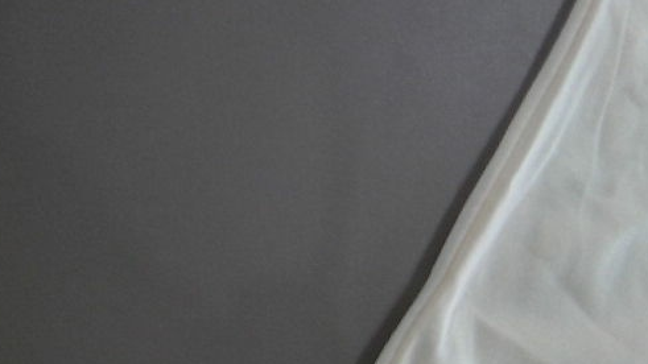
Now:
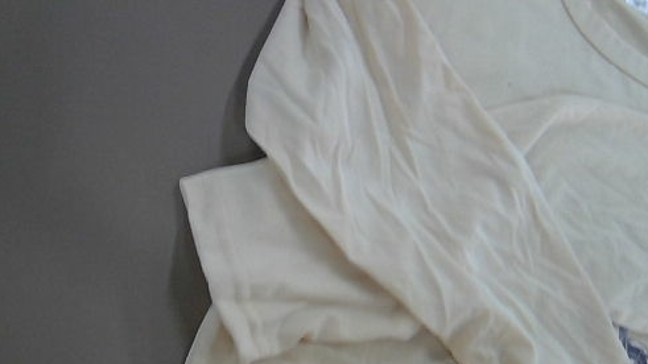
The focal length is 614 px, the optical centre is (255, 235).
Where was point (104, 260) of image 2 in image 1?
out of view
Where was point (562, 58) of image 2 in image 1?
out of view
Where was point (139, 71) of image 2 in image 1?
out of view
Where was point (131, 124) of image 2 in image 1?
out of view
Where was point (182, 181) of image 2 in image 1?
out of view
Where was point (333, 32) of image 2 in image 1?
out of view
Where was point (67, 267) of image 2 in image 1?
out of view
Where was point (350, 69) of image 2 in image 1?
out of view
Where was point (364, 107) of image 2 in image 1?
out of view
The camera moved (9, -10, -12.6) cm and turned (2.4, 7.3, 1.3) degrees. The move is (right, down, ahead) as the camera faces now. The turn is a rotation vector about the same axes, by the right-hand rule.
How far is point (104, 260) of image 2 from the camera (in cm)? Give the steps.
Match in image 1: out of view, so can't triangulate
Estimated depth ≈ 29.4 cm
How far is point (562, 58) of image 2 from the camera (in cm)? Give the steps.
Match in image 1: out of view, so can't triangulate
Estimated depth ≈ 38.6 cm
